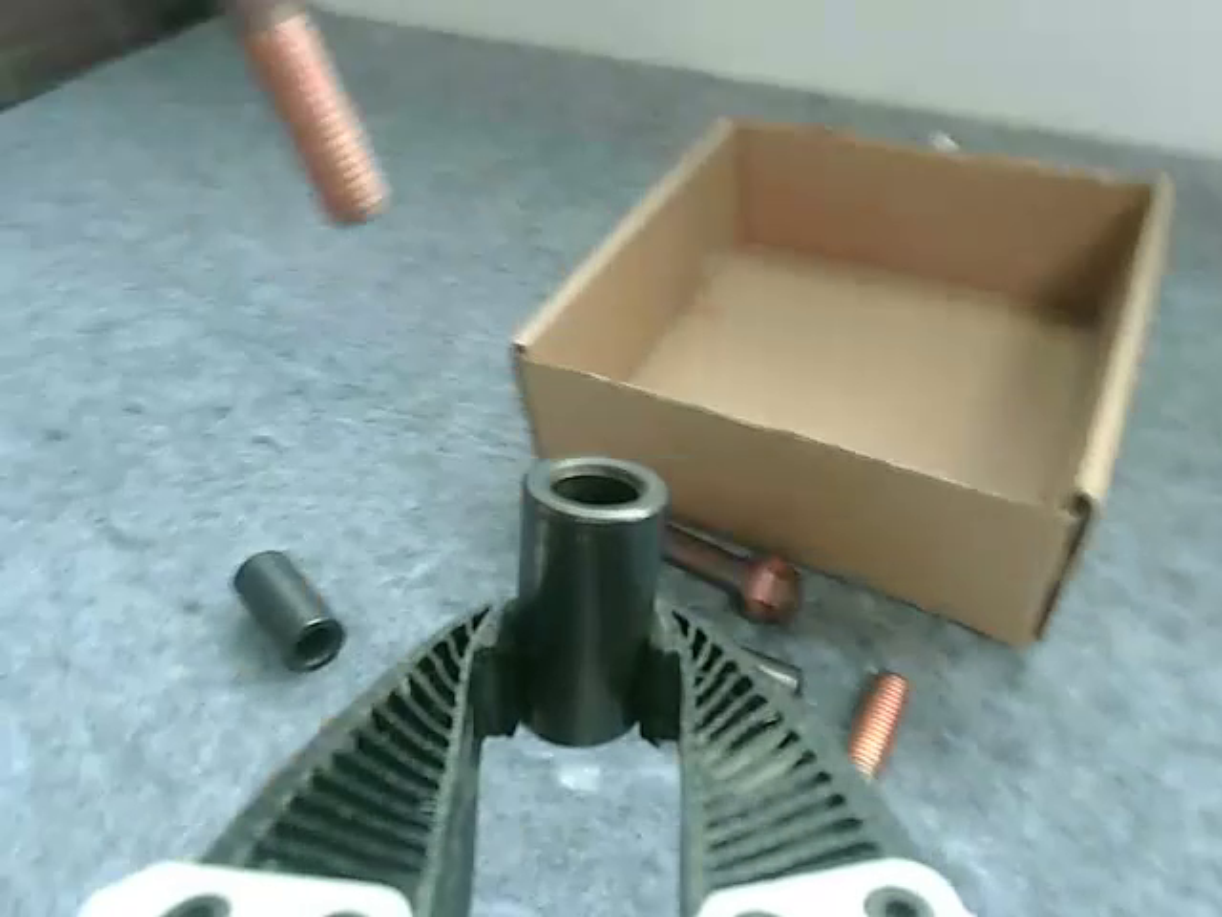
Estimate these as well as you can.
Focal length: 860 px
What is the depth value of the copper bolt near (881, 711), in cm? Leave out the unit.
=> 20.4
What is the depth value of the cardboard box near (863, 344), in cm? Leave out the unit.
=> 30.6
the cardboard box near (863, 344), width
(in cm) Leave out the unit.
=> 15.6
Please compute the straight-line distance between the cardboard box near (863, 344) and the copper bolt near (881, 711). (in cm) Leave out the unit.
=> 14.5
